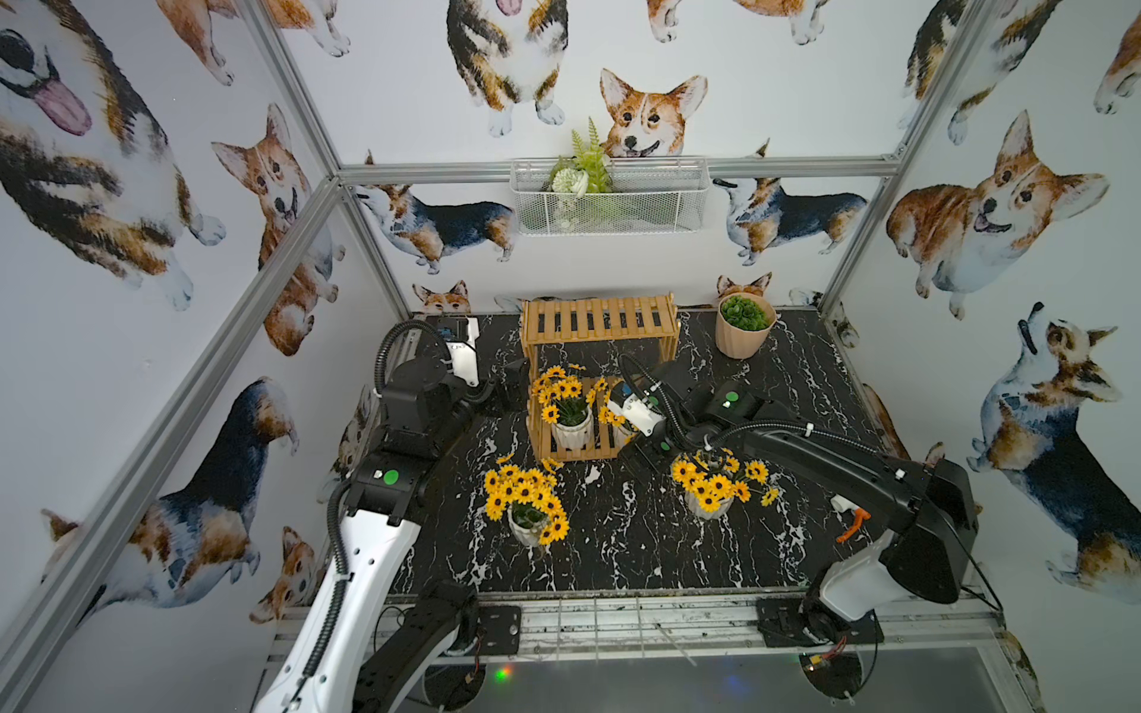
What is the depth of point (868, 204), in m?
1.038
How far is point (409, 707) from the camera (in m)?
0.681
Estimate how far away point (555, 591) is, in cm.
80.0
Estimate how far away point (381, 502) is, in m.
0.450
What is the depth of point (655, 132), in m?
0.910
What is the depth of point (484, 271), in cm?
117.8
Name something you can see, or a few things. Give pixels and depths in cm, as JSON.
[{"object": "white wire mesh basket", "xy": [662, 195], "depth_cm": 86.0}, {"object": "aluminium cage frame", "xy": [118, 517], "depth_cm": 47.2}, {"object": "green fern white flower", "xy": [587, 171], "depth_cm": 83.5}]
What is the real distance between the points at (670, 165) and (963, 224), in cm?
55.9
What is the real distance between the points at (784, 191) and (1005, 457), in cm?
66.3
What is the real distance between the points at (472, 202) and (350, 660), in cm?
88.3
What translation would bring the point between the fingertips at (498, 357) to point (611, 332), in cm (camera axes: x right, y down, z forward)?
17.9, -4.4, 13.6
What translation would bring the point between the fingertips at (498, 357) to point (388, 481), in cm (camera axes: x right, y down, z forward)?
-6.1, 12.5, -22.8
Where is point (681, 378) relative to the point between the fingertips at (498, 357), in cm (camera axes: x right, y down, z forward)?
26.9, 2.7, -8.2
